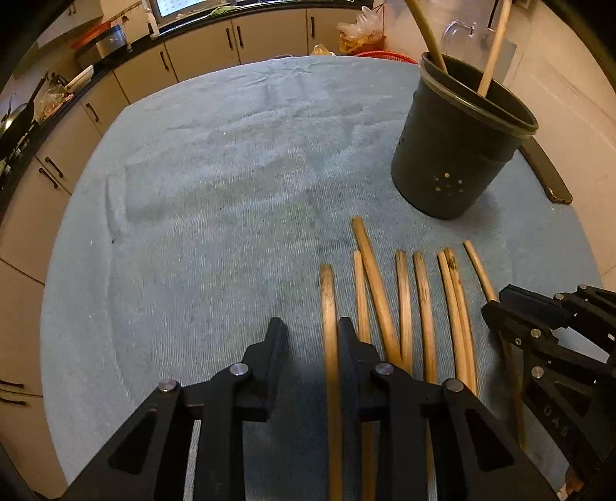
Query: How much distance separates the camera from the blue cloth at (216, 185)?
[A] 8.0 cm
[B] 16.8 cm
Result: B
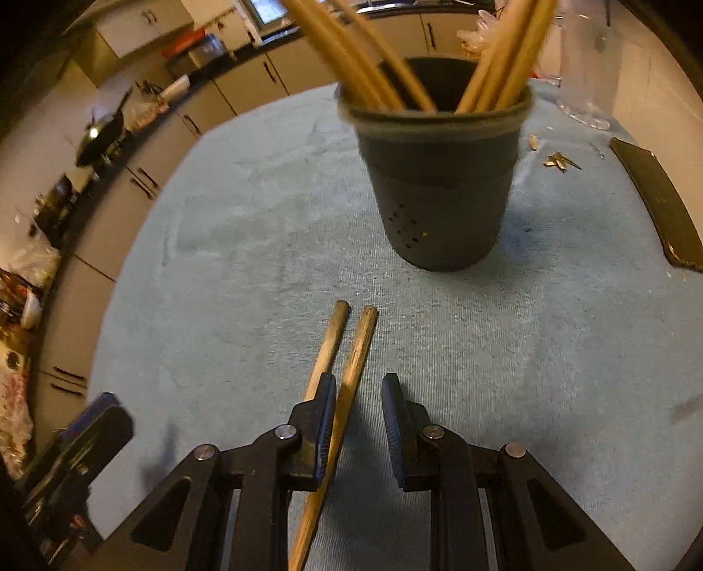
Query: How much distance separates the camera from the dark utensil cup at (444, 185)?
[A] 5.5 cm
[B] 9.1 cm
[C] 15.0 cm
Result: B
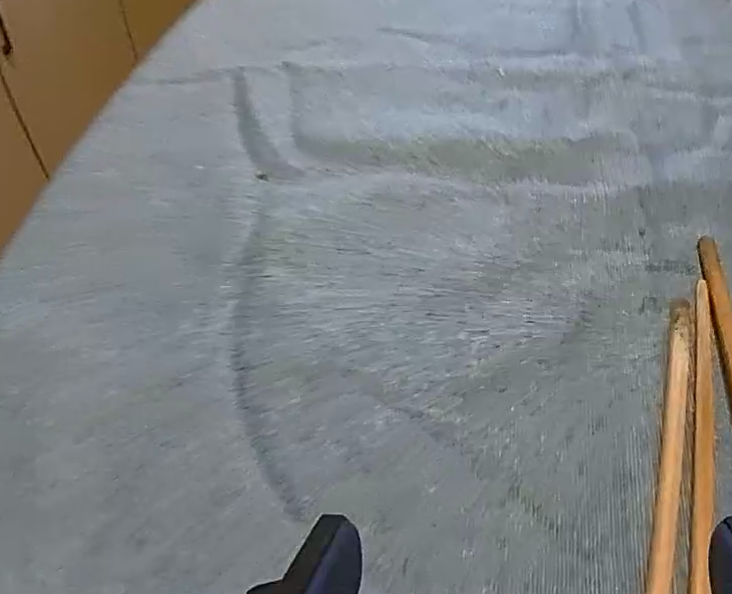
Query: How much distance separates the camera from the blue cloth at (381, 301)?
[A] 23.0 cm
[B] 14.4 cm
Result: A
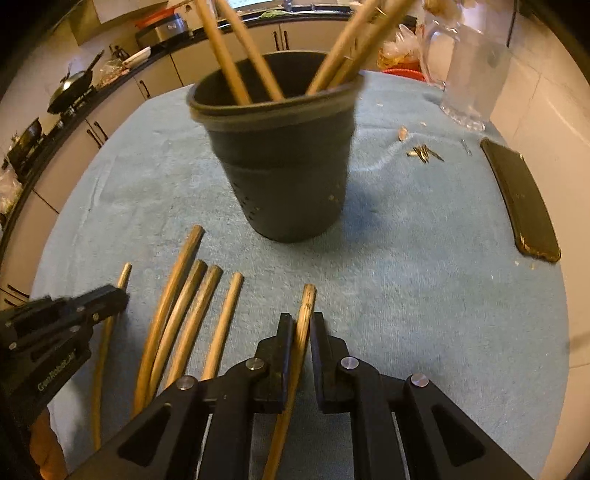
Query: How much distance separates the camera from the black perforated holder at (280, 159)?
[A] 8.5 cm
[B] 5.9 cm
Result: A
